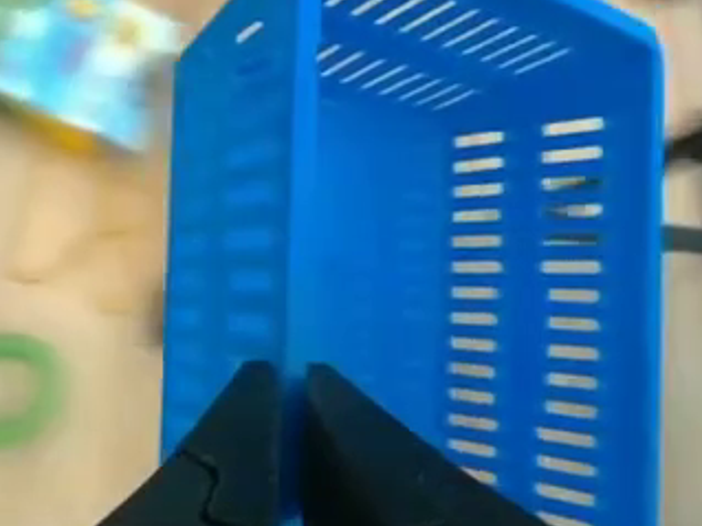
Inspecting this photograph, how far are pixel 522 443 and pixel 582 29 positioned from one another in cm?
10.0

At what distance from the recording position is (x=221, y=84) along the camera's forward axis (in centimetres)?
13.4

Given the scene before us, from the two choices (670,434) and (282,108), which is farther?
(670,434)

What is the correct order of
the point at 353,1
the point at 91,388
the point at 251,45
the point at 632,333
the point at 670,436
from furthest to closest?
the point at 670,436
the point at 91,388
the point at 632,333
the point at 353,1
the point at 251,45

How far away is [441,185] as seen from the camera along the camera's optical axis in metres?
0.204

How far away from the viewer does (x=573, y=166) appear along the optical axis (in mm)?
185

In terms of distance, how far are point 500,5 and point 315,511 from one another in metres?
0.114

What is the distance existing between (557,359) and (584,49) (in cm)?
7.4

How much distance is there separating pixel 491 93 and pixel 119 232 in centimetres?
19.1

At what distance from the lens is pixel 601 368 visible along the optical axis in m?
0.178

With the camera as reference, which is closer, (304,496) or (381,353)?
(304,496)

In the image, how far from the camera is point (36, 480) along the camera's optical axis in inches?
10.96

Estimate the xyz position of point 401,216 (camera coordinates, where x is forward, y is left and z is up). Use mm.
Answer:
(195, -12, 12)

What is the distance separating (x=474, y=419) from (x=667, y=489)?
27.2 centimetres

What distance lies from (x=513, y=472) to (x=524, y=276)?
5.0 centimetres

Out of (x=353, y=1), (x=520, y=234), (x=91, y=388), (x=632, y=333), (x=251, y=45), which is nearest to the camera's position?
(x=251, y=45)

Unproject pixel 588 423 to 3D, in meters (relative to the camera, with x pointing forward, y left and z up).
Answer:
(0.179, -0.055, -0.038)

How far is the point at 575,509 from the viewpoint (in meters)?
0.179

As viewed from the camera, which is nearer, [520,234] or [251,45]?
[251,45]

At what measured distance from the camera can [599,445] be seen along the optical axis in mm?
177

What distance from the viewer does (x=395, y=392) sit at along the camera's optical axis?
19.2 cm

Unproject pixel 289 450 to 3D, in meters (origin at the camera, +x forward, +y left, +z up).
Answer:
(0.094, 0.008, -0.025)

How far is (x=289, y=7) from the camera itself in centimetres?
11.0
